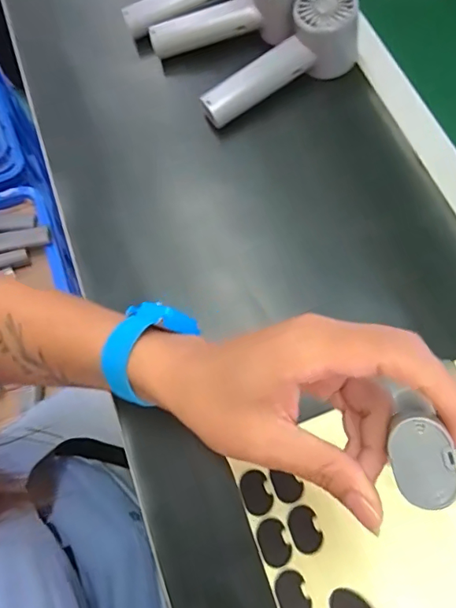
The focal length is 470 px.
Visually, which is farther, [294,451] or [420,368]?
[294,451]

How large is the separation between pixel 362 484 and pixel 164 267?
0.300 m

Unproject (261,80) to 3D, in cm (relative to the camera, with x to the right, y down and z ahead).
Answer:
(3.0, -20.0, 41.7)

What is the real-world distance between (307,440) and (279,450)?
0.012 m

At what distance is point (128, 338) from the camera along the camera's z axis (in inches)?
10.27

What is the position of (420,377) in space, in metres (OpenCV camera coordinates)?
(0.071, 0.027, 0.169)

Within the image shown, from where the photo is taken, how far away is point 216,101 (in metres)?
0.420

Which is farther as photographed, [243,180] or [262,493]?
[243,180]

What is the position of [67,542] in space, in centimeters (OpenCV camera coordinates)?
(-12.0, 18.0, 37.4)

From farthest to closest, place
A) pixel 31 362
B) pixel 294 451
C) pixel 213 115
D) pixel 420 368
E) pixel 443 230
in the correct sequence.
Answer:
pixel 213 115 > pixel 443 230 > pixel 31 362 > pixel 294 451 > pixel 420 368

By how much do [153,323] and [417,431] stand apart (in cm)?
14.8

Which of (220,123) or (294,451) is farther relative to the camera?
(220,123)

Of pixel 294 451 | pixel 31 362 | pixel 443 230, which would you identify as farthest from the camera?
pixel 443 230

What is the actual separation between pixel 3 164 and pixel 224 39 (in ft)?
2.100

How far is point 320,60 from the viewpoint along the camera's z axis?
433mm

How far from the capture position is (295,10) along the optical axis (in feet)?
1.321

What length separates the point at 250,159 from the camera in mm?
452

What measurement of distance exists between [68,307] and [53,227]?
0.633m

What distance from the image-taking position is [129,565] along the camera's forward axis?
0.395 metres

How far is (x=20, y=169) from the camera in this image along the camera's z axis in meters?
0.955

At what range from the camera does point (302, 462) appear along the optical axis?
0.196 meters

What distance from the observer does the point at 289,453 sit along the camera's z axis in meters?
0.198

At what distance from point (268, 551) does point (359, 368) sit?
195 millimetres
